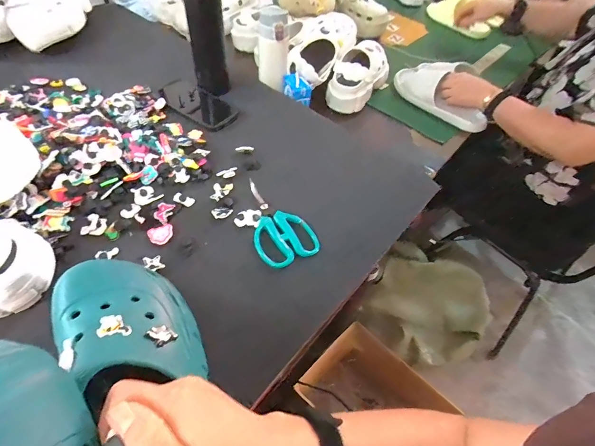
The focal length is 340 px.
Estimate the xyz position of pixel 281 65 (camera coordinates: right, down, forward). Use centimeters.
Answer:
(-3.6, -34.7, 75.0)

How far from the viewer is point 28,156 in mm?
435

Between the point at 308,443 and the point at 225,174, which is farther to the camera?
the point at 225,174

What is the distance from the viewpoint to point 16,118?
0.571 m

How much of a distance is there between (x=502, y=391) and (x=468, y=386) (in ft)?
0.337

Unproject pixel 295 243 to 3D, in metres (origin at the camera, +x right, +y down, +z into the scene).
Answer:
(-0.003, 0.028, 0.466)

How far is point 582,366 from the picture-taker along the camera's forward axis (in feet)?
3.930

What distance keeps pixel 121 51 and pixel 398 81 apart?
70.4cm

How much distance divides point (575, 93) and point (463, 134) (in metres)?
0.222

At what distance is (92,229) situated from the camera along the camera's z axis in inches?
17.84

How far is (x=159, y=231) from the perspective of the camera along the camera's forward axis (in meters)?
0.458

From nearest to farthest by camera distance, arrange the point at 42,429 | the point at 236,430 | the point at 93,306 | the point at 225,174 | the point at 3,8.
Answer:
the point at 42,429, the point at 236,430, the point at 93,306, the point at 225,174, the point at 3,8

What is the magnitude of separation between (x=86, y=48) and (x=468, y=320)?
4.202 feet

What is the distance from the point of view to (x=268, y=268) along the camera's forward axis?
445mm

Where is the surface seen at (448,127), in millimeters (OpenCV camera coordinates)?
(389, -245, 880)

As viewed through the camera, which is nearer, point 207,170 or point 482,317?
point 207,170

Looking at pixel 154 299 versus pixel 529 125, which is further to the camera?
pixel 529 125

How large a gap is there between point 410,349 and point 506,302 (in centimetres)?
46.9

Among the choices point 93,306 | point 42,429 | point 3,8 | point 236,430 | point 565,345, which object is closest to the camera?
point 42,429

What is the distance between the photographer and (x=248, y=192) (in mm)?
521

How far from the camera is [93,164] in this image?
1.647ft

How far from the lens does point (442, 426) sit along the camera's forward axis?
0.314m

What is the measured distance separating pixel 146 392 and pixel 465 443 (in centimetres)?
27.5
